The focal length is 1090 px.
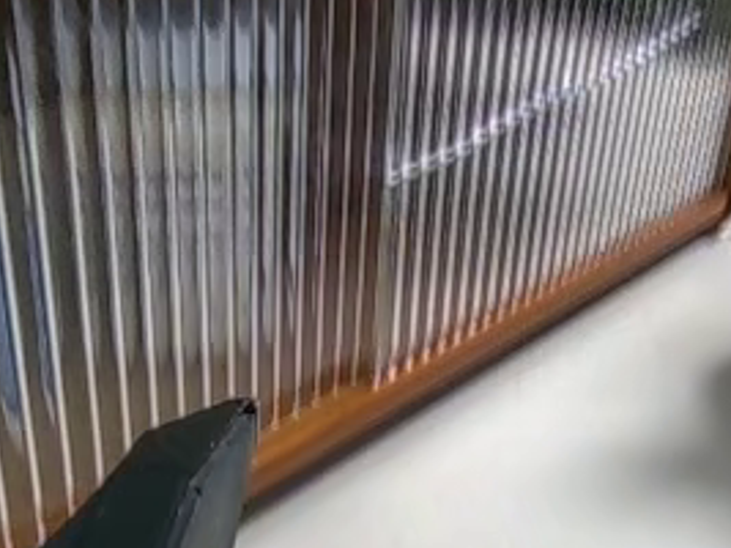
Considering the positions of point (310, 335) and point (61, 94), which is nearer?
point (61, 94)

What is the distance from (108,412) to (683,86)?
25.0 centimetres

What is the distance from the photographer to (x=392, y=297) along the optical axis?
0.29 meters

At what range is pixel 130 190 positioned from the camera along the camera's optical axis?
22.3 centimetres

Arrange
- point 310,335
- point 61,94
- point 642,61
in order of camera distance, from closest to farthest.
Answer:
point 61,94, point 310,335, point 642,61

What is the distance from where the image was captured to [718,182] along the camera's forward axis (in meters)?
0.45

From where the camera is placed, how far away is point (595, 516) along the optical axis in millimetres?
273

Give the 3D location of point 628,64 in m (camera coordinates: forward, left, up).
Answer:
(0.352, -0.086, 0.068)

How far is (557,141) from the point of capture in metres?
0.33

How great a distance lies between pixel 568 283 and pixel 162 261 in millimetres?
170

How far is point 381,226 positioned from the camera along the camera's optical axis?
0.28 m

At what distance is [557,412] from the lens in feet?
1.03

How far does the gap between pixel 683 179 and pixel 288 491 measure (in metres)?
0.22

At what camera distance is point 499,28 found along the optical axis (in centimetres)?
29.2

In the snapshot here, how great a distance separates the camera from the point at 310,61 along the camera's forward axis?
0.808 feet

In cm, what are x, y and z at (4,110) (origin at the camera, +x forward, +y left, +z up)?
(19.8, 6.1, 2.8)

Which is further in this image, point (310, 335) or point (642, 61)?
point (642, 61)

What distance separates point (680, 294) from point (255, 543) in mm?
197

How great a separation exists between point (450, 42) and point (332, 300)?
0.07 meters

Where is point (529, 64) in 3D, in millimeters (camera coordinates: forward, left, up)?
(309, -47, 59)

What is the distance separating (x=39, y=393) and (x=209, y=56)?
75 mm

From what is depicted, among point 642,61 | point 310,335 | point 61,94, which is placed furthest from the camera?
point 642,61
